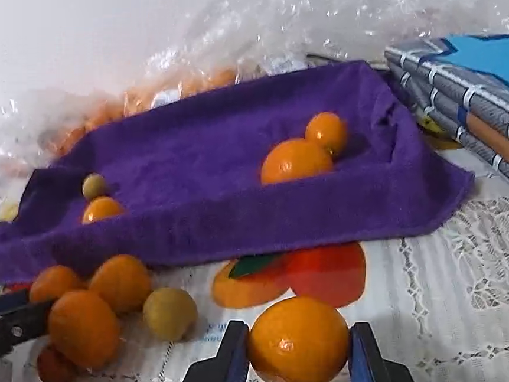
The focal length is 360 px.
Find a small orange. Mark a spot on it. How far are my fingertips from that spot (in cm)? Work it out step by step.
Where the fingertips would meet: pixel (301, 340), depth ≈ 12.9 cm
Small orange: pixel (299, 351), depth ≈ 9.8 cm
Forward = object depth - fingertip depth = 9.8 - 12.9 = -3.1 cm
Right of the fingertips ≈ -0.1 cm
Down from the fingertips ≈ -0.5 cm
Distance = √(forward² + right² + down²) = √((-3.1)² + (-0.1)² + (-0.5)²) = 3.1 cm
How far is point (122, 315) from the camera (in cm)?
19.3
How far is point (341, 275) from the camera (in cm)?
18.2
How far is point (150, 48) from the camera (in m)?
0.454
